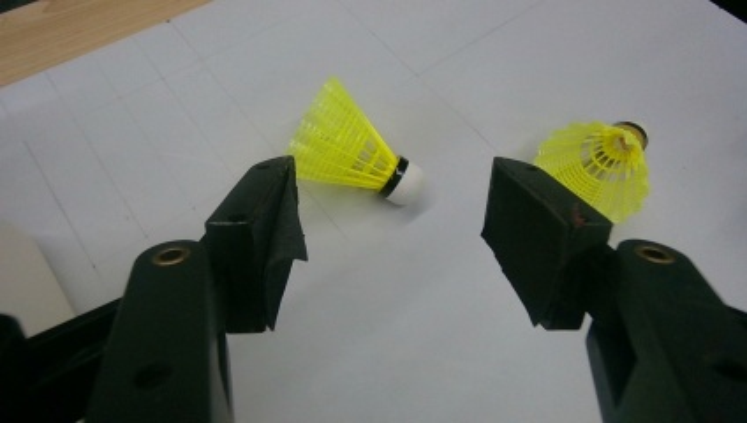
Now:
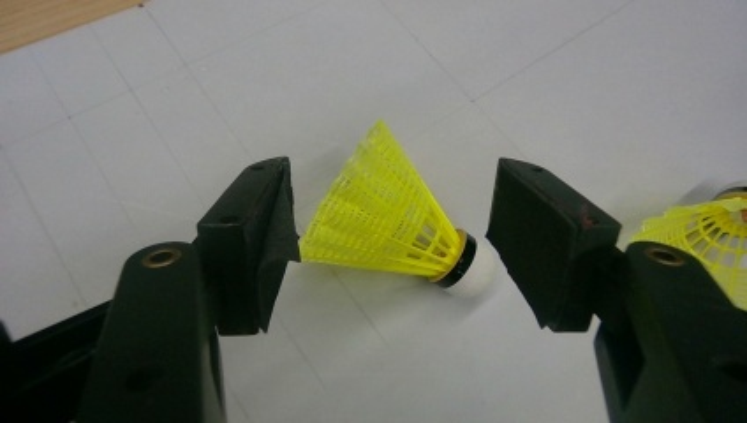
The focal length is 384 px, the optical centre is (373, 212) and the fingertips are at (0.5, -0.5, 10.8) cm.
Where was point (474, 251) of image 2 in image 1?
[406, 166]
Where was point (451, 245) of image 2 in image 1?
[389, 162]
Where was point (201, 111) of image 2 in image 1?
[212, 90]
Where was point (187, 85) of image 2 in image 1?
[202, 73]
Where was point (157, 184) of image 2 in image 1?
[183, 139]
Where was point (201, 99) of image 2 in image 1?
[212, 82]
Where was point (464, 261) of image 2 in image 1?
[397, 173]
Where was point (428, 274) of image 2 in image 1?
[370, 187]
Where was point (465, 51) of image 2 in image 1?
[412, 41]
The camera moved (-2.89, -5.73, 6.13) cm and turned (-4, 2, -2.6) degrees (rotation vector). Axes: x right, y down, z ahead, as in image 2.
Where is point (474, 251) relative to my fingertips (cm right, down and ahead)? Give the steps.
Same point in image 1: (406, 166)
Lens distortion: small
Without the rotation = (406, 166) rotated by (4, -2, 2.6) degrees = (395, 140)
Parallax in y = 140 − 251 = -111 px
Pixels from centre = 140 − 212 = -72 px
Depth = (focal length × move down − pixels from centre × move ahead) / parallax = (384 × (-5.73) − (-72) × 6.13) / (-111) = (-2200.32 − (-441.36)) / (-111) = -1758.96 / (-111) = 15.8 cm
Right of the camera = (x − centre x) × depth / focal length = (474 − 373) × 15.8 / 384 = 4.2 cm
Down from the camera = (y − centre y) × depth / focal length = (251 − 212) × 15.8 / 384 = 1.6 cm
Offset = (right, down, depth) − fingertips = (4.2, 1.6, 15.8) − (0.5, -0.5, 10.8) = (3.7, 2.1, 5.0) cm
Is that point where the fingertips would close? no
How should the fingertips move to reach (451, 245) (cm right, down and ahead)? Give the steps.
Same point in image 1: (389, 162)
Lens distortion: small
Without the rotation = (389, 162) rotated by (4, -2, 2.6) degrees = (379, 135)
Parallax in y = 135 − 245 = -110 px
Pixels from centre = 135 − 212 = -77 px
Depth = (focal length × move down − pixels from centre × move ahead) / parallax = (384 × (-5.73) − (-77) × 6.13) / (-110) = (-2200.32 − (-472.01)) / (-110) = -1728.31 / (-110) = 15.7 cm
Right of the camera = (x − centre x) × depth / focal length = (451 − 373) × 15.7 / 384 = 3.2 cm
Down from the camera = (y − centre y) × depth / focal length = (245 − 212) × 15.7 / 384 = 1.3 cm
Offset = (right, down, depth) − fingertips = (3.2, 1.3, 15.7) − (0.5, -0.5, 10.8) = (2.7, 1.8, 4.9) cm
Is that point where the fingertips would close? no
